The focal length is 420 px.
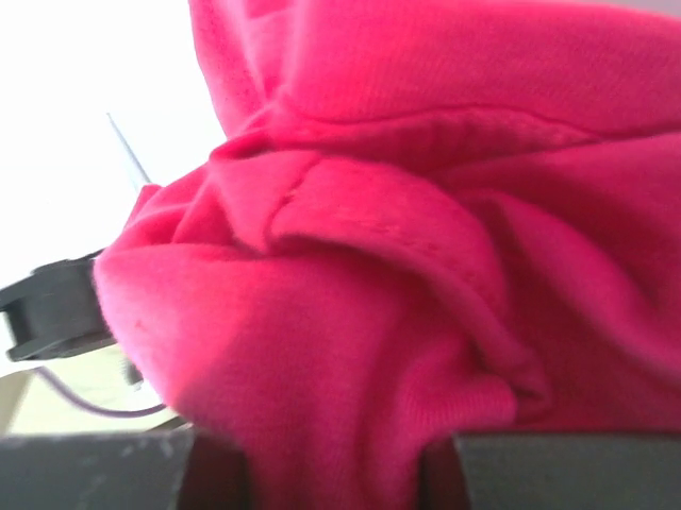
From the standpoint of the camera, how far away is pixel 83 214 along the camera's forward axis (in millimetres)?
666

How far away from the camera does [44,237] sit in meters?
0.648

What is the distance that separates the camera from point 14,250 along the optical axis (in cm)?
63.0

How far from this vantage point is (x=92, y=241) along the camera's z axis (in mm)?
706

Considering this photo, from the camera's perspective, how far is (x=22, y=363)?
374 millimetres

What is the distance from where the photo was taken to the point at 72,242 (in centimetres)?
68.5

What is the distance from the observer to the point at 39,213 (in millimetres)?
621

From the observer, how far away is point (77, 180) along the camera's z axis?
62.7 cm
